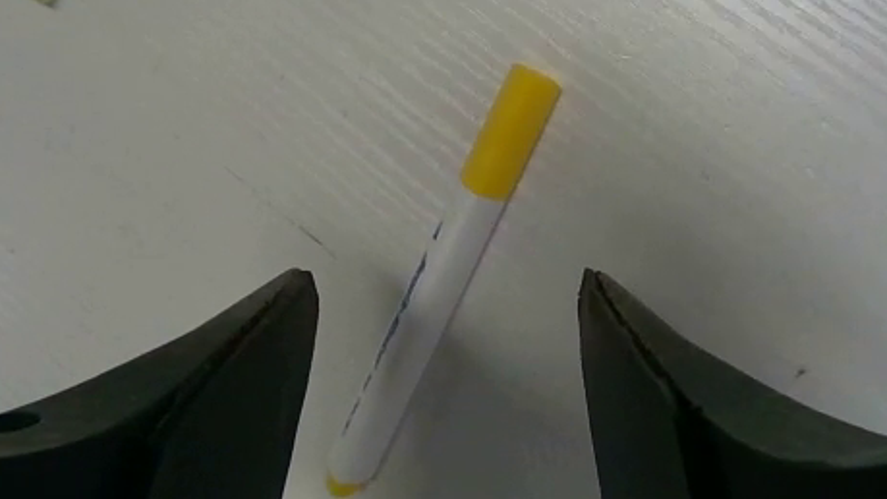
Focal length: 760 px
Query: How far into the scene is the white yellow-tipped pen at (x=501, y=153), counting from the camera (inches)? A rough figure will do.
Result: 7 inches
